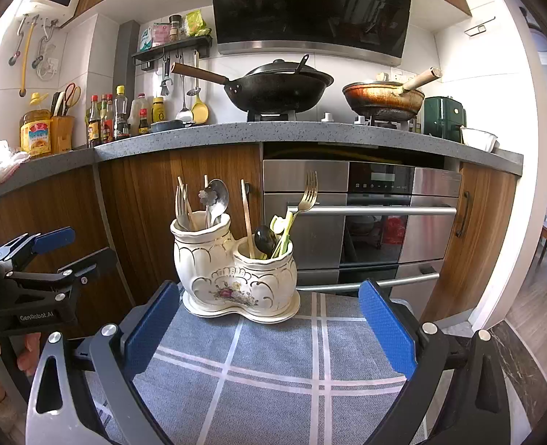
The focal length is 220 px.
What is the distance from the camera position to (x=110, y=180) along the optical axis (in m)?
0.49

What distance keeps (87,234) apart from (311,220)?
60.3 centimetres

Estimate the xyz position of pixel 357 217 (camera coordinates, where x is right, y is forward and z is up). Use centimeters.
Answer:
(21.1, 53.4, 1.3)

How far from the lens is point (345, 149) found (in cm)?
58.4

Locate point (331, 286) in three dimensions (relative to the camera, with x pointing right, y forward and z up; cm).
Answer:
(15.0, 55.4, -16.5)

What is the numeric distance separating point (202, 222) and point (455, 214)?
2.094 feet

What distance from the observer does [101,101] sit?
0.67m

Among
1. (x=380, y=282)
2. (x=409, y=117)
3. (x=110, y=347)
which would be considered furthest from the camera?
(x=409, y=117)

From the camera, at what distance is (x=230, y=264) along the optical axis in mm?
284

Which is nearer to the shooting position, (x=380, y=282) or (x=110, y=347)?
(x=110, y=347)

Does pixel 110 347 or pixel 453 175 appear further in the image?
pixel 453 175

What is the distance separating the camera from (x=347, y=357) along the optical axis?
0.25m

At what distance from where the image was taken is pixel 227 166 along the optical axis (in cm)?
48.8

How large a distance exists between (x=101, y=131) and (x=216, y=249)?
833 mm

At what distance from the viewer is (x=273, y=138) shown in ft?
1.44

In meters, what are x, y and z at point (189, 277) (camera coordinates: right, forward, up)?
(-0.111, 0.276, -0.073)

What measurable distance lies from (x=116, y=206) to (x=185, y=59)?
0.78 m

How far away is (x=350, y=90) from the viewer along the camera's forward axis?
65.7 centimetres

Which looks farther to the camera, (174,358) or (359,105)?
(359,105)

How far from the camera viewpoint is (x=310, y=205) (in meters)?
0.31

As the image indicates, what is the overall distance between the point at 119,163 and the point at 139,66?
0.80 m

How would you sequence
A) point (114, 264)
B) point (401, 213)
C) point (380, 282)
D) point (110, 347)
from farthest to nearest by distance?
point (380, 282) > point (401, 213) > point (114, 264) > point (110, 347)

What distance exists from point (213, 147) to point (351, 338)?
0.46m
